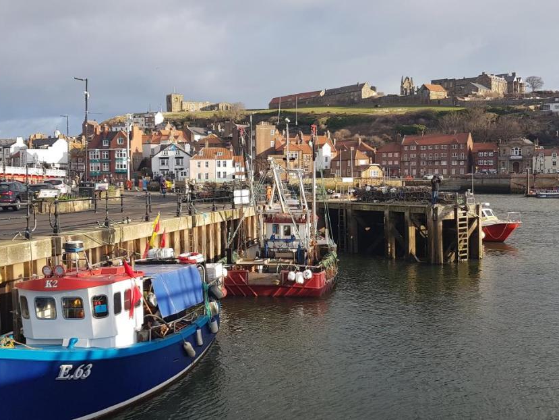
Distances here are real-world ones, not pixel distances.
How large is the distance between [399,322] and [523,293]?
27.0ft

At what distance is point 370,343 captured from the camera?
21.2m

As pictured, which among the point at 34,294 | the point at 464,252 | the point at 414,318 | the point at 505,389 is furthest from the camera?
the point at 464,252

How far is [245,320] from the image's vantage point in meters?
23.9

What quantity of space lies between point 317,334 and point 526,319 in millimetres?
8255

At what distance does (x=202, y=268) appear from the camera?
2022 centimetres

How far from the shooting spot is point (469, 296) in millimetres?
28102

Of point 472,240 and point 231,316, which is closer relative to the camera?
point 231,316

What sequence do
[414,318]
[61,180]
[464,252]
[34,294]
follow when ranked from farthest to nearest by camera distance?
1. [61,180]
2. [464,252]
3. [414,318]
4. [34,294]

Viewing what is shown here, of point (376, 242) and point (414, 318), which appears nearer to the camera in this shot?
point (414, 318)

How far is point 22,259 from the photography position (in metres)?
16.8

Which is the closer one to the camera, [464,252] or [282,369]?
[282,369]

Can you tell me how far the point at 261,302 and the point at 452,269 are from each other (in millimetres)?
12913

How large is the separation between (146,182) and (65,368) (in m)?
68.6

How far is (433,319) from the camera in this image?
953 inches

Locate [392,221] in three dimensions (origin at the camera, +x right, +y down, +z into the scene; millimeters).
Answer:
(6938, 724, 38809)

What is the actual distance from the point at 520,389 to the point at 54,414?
11.7 m

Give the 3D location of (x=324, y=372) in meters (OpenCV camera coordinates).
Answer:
(1.29, 4.68, 18.41)

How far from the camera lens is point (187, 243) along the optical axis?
30.2 meters

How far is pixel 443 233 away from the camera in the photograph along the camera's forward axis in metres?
37.6

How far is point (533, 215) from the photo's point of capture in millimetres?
72350

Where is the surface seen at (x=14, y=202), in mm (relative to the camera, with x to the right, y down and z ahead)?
(-14265, -417, 35283)

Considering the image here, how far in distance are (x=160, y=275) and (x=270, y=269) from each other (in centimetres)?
1100
